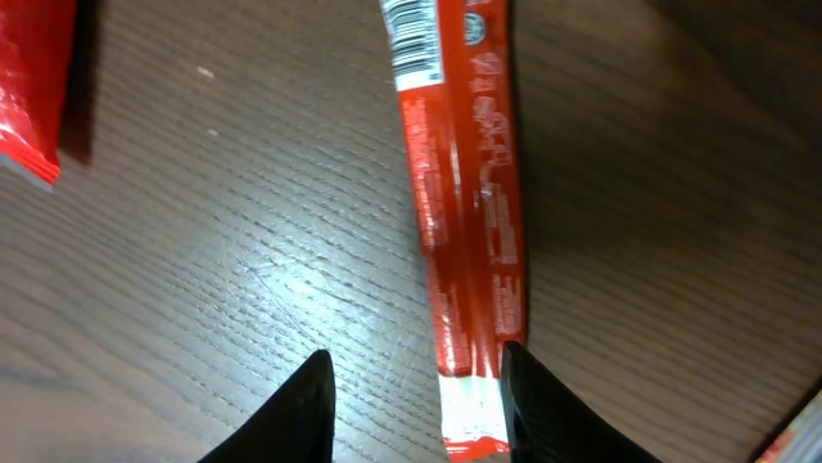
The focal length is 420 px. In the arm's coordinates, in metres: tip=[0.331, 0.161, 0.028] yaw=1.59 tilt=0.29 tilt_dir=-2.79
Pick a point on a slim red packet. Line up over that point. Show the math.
Slim red packet: at (450, 34)
Spot straight below the gripper: (419, 320)
Error right in the image: about 0.009 m
Error up in the image: about 0.081 m
Image right, in the arm's axes = (cos(yaw), sin(yaw)) = (cos(1.59), sin(1.59)) = (-0.019, 1.000)
Image up, in the arm's axes = (-sin(yaw), cos(yaw)) = (-1.000, -0.019)
Move = error right * image right + error up * image up = 0.009 * (-0.019, 1.000) + 0.081 * (-1.000, -0.019) = (-0.081, 0.007) m
Target = tip + move = (0.331, 0.161) + (-0.081, 0.007) = (0.250, 0.168) m
Length of the move = sqrt((-0.081)^2 + 0.007^2) = 0.081 m
Lined up before the move (within 0.02 m)? 0.081 >= 0.02, so no
